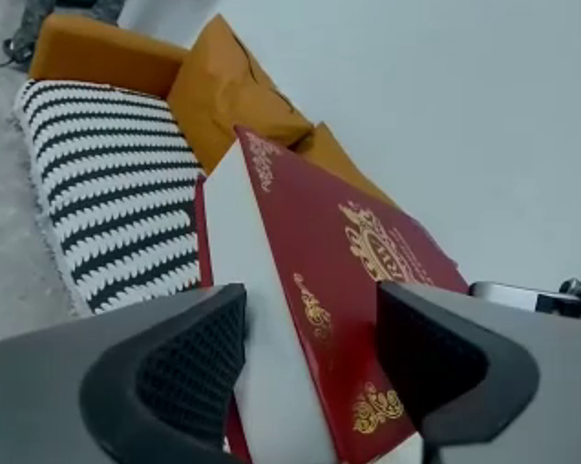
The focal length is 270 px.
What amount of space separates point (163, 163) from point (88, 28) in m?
0.463

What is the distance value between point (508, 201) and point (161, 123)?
41.66 inches

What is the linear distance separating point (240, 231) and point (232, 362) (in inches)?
1.91

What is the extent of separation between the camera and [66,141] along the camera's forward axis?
1.796ft

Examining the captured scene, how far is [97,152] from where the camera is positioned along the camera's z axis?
59.0 cm

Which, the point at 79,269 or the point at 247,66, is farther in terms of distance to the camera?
the point at 247,66

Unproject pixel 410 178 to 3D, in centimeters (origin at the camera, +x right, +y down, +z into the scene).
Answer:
(34.4, -14.3, 74.2)

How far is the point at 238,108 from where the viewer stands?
0.673 m

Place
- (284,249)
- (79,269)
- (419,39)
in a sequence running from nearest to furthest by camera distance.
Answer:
(284,249)
(79,269)
(419,39)

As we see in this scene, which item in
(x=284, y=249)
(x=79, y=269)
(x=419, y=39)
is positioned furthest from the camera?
(x=419, y=39)

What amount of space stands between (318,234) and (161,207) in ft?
2.010

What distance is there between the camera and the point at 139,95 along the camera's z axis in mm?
795

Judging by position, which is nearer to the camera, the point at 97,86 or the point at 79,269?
the point at 79,269

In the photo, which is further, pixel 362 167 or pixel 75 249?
pixel 362 167

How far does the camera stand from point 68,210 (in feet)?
1.633

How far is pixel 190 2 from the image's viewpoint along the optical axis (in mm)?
994

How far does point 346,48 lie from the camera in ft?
2.381

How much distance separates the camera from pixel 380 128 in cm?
74.5

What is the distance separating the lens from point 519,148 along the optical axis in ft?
1.848

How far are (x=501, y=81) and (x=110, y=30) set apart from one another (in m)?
1.145

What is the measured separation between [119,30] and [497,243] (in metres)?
1.297

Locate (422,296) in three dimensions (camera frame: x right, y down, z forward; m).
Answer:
(0.041, 0.022, 0.085)

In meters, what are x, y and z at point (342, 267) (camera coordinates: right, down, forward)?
(0.021, 0.015, 0.116)
